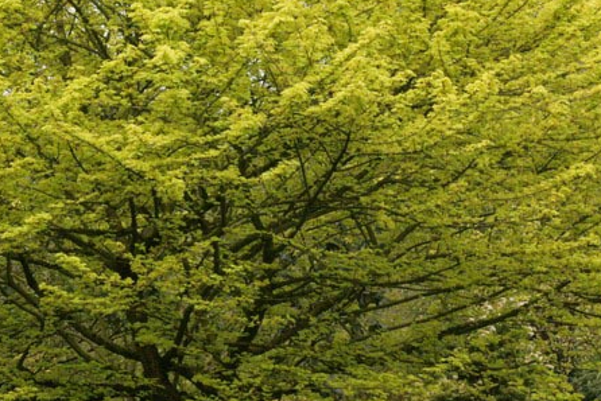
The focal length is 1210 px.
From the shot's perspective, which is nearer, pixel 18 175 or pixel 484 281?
pixel 18 175

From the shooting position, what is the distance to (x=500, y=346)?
852cm

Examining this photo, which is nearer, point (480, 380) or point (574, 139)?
point (574, 139)

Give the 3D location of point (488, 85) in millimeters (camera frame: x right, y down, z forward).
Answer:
(923, -574, 6150)

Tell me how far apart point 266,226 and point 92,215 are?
105cm

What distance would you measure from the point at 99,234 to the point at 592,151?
2.93m

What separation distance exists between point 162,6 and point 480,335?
320 centimetres

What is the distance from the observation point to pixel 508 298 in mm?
8588

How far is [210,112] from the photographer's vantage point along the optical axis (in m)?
6.44

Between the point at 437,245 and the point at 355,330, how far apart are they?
1139 millimetres

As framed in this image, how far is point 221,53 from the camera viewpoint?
645cm

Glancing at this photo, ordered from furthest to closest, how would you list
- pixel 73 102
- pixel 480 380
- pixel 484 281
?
pixel 480 380, pixel 484 281, pixel 73 102

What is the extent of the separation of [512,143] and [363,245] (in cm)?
172

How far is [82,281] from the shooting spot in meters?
6.98

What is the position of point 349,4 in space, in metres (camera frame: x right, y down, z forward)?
(0.26, -1.06, 6.57)

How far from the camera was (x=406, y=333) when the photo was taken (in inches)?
305

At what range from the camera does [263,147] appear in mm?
6502

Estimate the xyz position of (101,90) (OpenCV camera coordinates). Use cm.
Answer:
(-111, -62, 670)

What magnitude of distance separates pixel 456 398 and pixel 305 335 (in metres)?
2.49

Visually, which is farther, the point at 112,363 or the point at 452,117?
the point at 112,363

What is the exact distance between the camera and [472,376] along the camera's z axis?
975 cm

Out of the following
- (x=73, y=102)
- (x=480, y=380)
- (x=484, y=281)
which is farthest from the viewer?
(x=480, y=380)

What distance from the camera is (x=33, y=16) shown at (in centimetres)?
722
